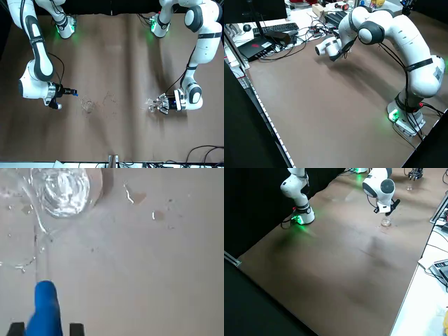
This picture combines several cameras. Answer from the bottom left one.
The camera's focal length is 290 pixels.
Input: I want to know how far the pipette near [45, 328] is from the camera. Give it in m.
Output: Roughly 0.137 meters.
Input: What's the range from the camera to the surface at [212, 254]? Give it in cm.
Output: Roughly 29.3 centimeters.
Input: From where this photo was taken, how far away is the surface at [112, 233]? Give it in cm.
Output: Roughly 32.5 centimeters.
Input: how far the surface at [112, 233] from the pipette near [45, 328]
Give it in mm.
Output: Roughly 199 millimeters.
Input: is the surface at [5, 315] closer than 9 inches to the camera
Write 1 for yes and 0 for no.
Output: 0
